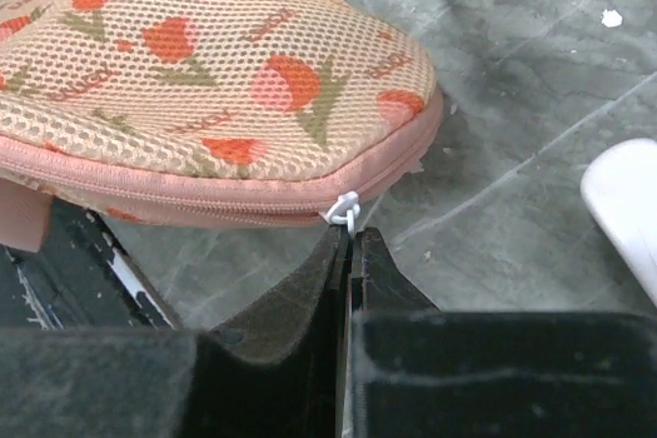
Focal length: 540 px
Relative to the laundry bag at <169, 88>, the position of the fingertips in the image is lower.
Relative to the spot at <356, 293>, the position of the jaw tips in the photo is higher.
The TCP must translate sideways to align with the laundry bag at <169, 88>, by 0.062m left.
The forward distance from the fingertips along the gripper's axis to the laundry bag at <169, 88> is 0.052m.
